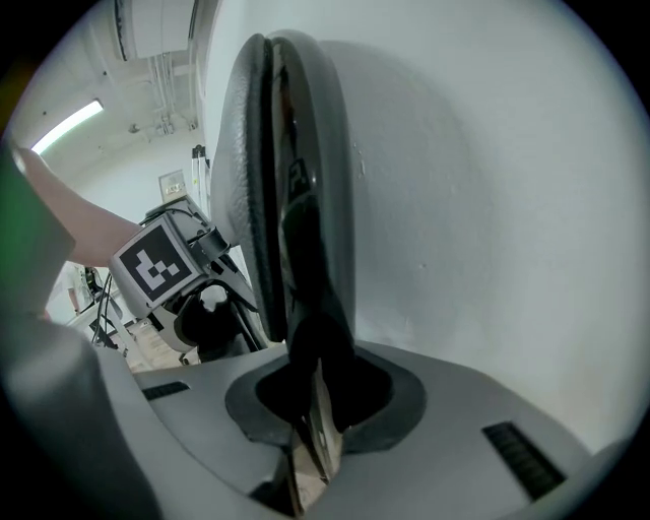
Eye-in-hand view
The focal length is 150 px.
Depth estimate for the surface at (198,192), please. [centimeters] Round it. 133cm
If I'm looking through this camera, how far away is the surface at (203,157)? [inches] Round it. 50in
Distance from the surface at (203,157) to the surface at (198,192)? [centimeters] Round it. 42cm
